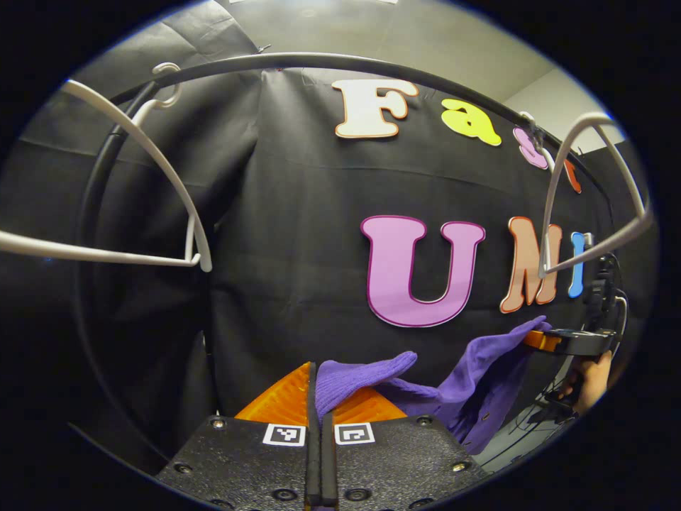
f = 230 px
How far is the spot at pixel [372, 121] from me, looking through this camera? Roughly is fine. About 524 millimetres
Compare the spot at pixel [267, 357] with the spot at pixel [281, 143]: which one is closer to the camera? The spot at pixel [267, 357]
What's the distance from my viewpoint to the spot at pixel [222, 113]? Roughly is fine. About 351 millimetres
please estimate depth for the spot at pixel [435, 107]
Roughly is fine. About 547 millimetres
